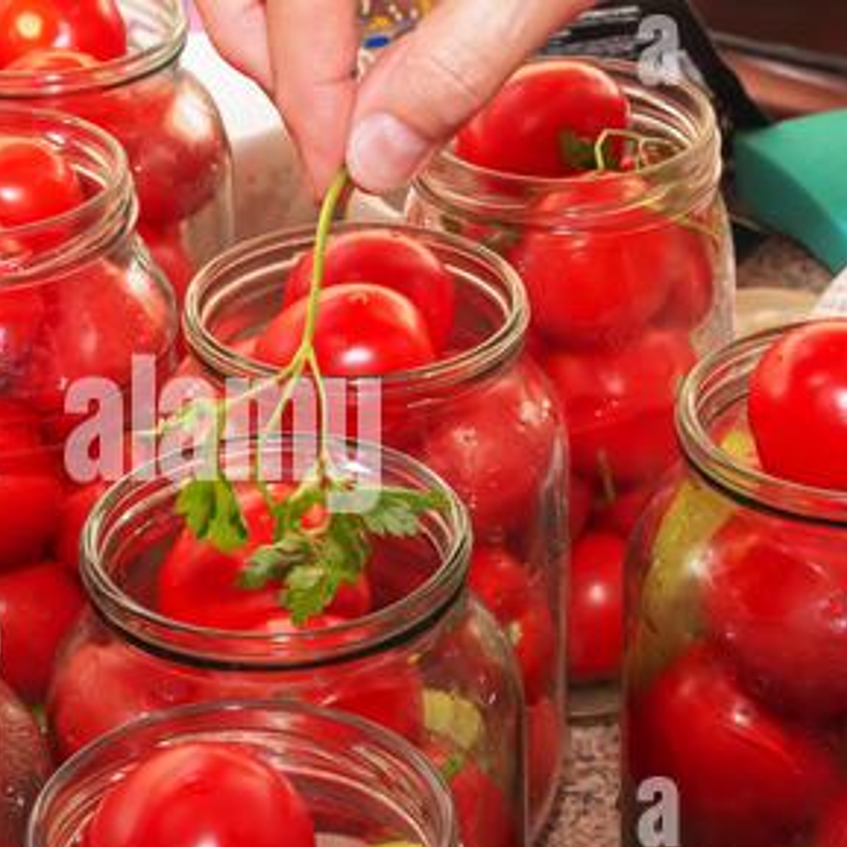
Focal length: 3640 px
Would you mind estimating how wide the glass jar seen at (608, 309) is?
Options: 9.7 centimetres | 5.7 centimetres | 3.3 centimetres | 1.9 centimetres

9.7 centimetres

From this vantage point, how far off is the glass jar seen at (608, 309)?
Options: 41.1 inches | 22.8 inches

41.1 inches

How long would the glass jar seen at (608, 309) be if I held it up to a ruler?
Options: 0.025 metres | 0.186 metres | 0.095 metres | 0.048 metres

0.186 metres

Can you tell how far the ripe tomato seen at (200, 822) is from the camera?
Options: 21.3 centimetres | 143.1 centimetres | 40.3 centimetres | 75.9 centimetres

75.9 centimetres

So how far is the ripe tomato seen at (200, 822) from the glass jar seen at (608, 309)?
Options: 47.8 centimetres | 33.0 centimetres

33.0 centimetres

